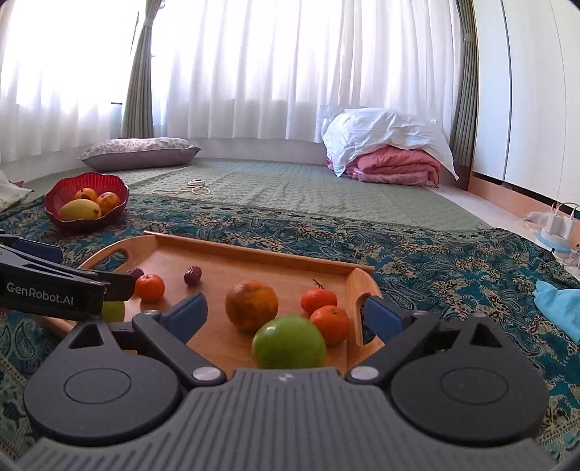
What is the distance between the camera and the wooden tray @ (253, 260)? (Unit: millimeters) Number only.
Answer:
395
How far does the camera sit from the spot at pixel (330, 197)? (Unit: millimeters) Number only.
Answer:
902
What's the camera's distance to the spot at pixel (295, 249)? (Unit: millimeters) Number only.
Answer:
466
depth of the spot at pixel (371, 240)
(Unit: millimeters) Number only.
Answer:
515
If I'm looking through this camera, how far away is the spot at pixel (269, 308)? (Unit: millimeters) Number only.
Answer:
245
